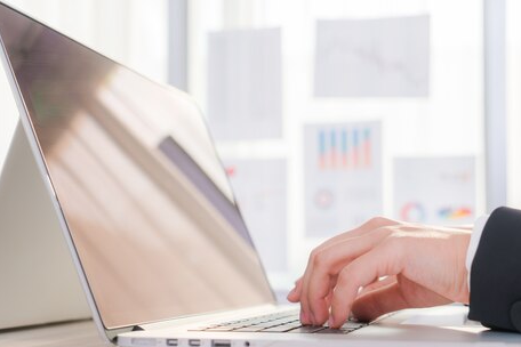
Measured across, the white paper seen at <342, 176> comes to 0.7 ft.
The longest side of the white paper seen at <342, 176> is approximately 1.0 ft.
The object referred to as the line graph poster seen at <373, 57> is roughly 1.0 ft long.
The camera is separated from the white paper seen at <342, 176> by 9.1 ft.
